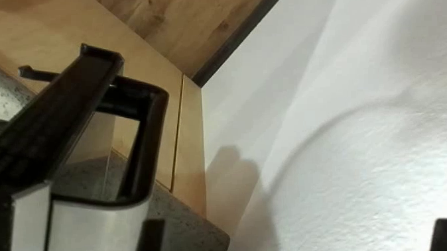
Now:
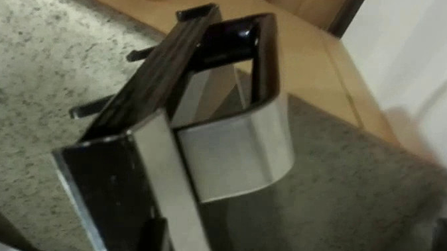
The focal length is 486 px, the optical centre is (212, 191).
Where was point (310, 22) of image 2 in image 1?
[176, 66]
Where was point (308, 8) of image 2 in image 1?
[178, 53]
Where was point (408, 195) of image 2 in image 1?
[183, 249]
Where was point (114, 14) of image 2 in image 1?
out of view
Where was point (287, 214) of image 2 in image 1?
hidden
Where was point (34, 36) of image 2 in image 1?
out of view
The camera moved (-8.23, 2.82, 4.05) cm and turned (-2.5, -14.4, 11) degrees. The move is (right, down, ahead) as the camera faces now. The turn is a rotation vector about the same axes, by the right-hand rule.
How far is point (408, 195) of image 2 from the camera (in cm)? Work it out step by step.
Match in image 1: (183, 249)
Lens distortion: small
With the camera's turn undone = (183, 249) rotated by (2.5, 14.4, -11) degrees = (315, 221)
Shift in x = 315 - 408 = -93 px
Pixels from centre = 315 - 212 = 103 px
Depth = (focal length * move right - pixels from centre * move ahead) / shift = (486 * (-8.23) - 103 * 4.05) / (-93) = (-3999.78 - 417.15) / (-93) = -4416.93 / (-93) = 47.5 cm
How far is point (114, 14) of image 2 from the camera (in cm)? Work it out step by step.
Match in image 1: out of view, so can't triangulate
Depth: about 42.8 cm
